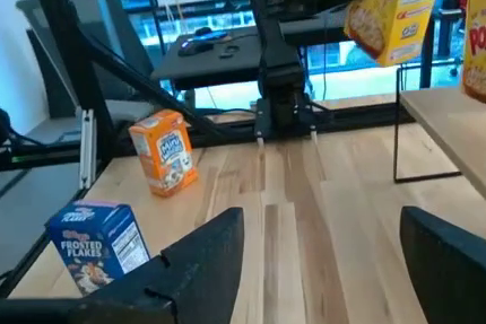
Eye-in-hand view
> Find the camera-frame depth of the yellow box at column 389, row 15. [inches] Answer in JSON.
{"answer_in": 13}
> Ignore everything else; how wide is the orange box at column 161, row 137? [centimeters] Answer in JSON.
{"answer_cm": 8}
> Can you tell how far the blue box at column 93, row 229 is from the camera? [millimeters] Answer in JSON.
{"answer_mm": 348}
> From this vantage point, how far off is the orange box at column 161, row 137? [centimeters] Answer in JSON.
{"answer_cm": 57}
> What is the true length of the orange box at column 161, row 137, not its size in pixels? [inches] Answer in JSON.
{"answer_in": 5}
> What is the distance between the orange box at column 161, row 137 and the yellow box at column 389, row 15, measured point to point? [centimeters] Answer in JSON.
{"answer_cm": 39}
